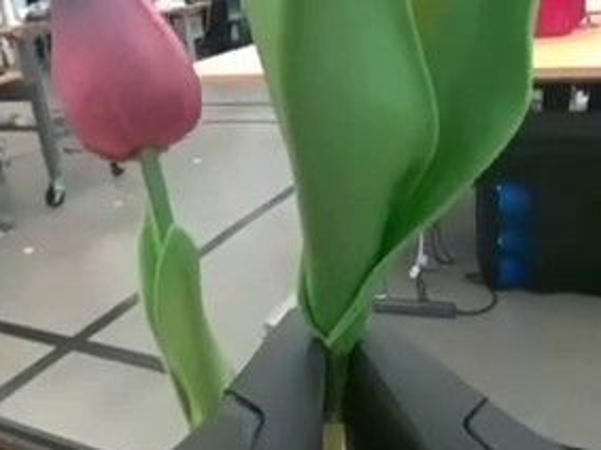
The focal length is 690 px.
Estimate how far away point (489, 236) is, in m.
2.36
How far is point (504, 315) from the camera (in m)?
2.24
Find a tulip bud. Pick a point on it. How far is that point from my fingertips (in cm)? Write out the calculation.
Where the fingertips would meet: pixel (339, 332), depth ≈ 10.9 cm
Tulip bud: pixel (126, 77), depth ≈ 14.8 cm
Ahead = object depth − fingertip depth = 14.8 − 10.9 = 3.9 cm
Right of the fingertips ≈ -4.2 cm
Down from the fingertips ≈ -4.8 cm
Straight-line distance = √(ahead² + right² + down²) = √(3.9² + (-4.2)² + (-4.8)²) = 7.5 cm
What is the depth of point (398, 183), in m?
0.09
